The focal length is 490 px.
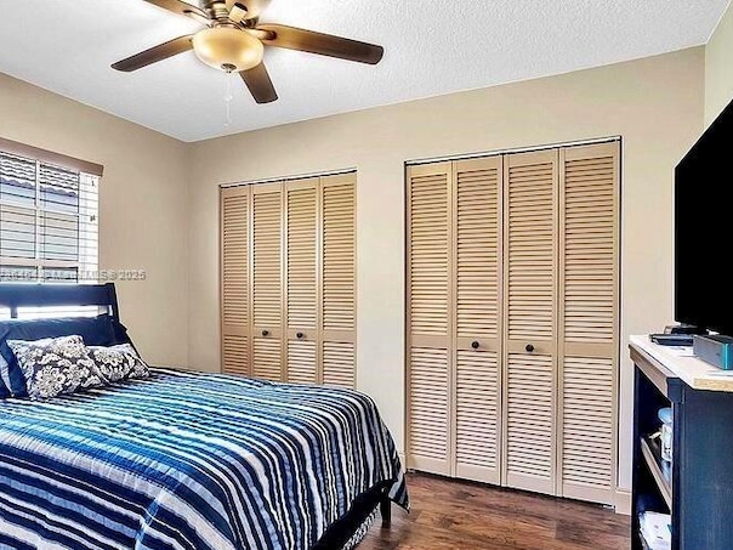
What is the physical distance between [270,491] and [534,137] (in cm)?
240

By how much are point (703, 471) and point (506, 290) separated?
1.83 meters

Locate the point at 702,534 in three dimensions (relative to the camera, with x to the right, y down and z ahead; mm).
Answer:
(843, 652, 1245)

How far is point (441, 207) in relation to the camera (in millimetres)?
3226

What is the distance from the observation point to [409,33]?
2400 mm

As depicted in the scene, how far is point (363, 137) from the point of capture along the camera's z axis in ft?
11.3

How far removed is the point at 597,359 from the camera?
110 inches

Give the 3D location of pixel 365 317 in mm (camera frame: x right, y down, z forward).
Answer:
(-4, 294, 3418)

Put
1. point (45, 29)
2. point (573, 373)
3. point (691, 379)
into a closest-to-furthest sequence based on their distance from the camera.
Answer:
1. point (691, 379)
2. point (45, 29)
3. point (573, 373)

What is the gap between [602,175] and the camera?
2.79 meters

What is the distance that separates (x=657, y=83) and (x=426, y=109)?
1303mm

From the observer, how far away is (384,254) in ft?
11.0

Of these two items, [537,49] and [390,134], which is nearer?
[537,49]

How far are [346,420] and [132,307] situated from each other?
216cm

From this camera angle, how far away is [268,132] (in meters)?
3.79

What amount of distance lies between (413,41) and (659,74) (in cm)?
134

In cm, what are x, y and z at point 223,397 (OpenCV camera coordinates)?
(-69, 59, 238)

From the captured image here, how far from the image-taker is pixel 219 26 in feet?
6.12

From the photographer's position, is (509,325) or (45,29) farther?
(509,325)

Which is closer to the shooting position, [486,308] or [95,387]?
[95,387]

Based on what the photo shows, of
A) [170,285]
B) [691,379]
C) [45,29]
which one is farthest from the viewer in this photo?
[170,285]

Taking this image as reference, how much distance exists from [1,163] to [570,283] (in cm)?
339

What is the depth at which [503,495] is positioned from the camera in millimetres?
2934
